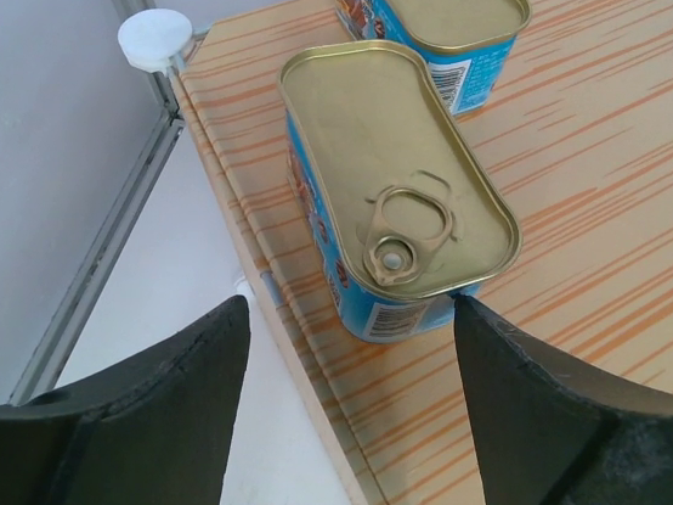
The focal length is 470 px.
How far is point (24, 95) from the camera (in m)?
0.431
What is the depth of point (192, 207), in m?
0.554
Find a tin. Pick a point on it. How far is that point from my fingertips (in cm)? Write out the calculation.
Where the fingertips would meet: pixel (350, 309), depth ~ 14.9 cm
Tin: pixel (411, 225), depth ~ 13.8 cm
Ahead = object depth - fingertip depth = 13.8 - 14.9 = -1.1 cm
Right of the fingertips ~ 1.8 cm
Down from the fingertips ~ -2.6 cm
Distance = sqrt(ahead**2 + right**2 + down**2) = sqrt((-1.1)**2 + 1.8**2 + (-2.6)**2) = 3.3 cm
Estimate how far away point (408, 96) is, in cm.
15.8
